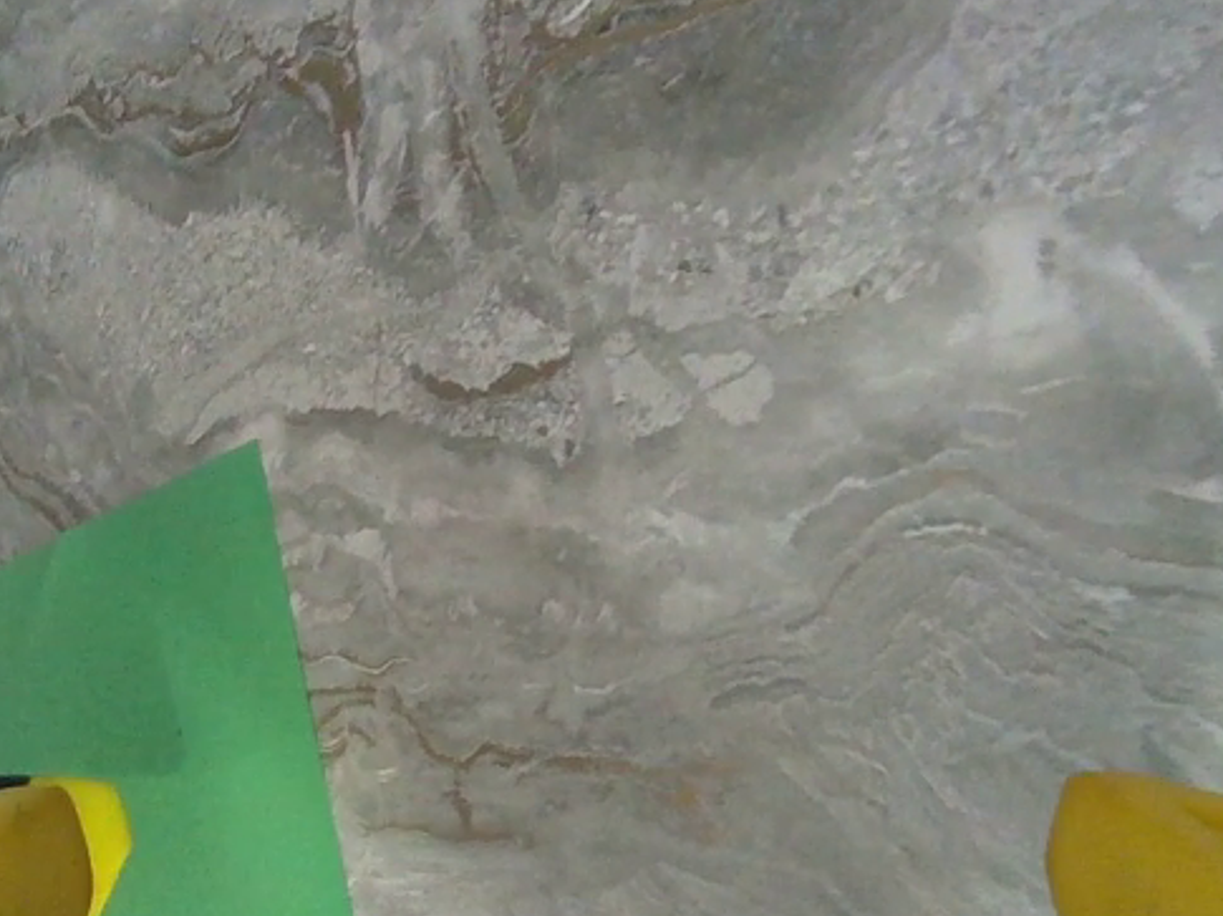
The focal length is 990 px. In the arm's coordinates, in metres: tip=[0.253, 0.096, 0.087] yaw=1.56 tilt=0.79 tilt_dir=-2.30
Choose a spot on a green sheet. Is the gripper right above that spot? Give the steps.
Green sheet: pixel (127, 657)
Spot straight below the gripper: (854, 697)
Offset right in the picture ≈ -0.200 m
Offset up in the picture ≈ -0.009 m, ignoring height (the point only appears above the landing spot because of the viewpoint)
Picture right, in the arm's axes = (cos(yaw), sin(yaw)) = (cos(1.56), sin(1.56)) = (0.011, 1.000)
Picture up, in the arm's axes = (-sin(yaw), cos(yaw)) = (-1.000, 0.011)
Move = offset right × picture right + offset up × picture up = -0.200 × (0.011, 1.000) + (-0.009) × (-1.000, 0.011) = (0.007, -0.200) m
New position = tip + move = (0.253, 0.096) + (0.007, -0.200) = (0.260, -0.104) m
Length of the move = √(0.007² + (-0.200)²) = 0.200 m
Lined up (within 0.02 m)? 0.200 ≥ 0.02, so no
